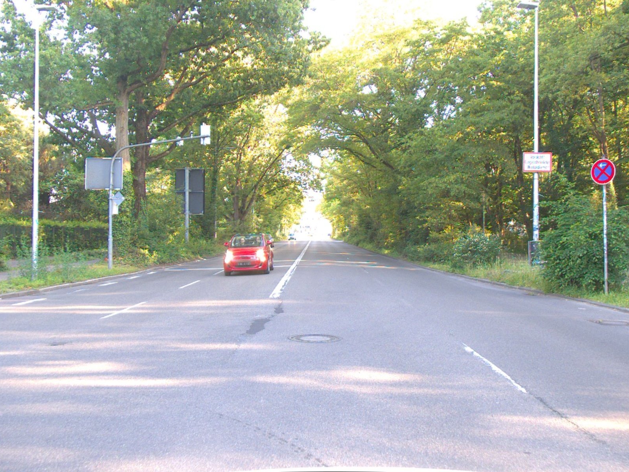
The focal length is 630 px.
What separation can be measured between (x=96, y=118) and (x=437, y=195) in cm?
1827

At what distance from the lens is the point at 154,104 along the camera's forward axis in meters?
34.0

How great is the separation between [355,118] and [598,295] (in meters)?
36.6

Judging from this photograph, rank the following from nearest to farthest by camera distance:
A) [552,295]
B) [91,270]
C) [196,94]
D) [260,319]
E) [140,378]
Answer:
[140,378] → [260,319] → [552,295] → [91,270] → [196,94]

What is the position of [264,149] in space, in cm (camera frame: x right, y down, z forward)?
(-555, -924, 7111)

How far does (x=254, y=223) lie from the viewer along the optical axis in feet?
253

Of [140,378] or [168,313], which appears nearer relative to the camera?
[140,378]

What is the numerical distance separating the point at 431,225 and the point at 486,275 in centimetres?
1032

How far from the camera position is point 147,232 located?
3187 centimetres

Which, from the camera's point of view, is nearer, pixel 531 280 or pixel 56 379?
pixel 56 379

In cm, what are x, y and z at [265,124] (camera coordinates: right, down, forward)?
(-519, -1117, 6671)

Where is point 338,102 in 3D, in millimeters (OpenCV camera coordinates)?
(1556, -8231, 41026)

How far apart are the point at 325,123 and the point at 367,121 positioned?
4441mm

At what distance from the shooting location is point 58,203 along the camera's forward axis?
52476 millimetres

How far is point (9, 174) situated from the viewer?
5206 cm

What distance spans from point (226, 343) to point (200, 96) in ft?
103

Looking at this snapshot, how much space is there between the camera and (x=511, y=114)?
31709mm

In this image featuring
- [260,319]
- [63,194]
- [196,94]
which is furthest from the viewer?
[63,194]

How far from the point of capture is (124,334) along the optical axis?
32.4 feet

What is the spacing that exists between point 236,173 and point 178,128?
89.6ft

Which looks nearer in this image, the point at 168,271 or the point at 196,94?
the point at 168,271

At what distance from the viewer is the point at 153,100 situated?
116 feet

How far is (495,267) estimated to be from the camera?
941 inches
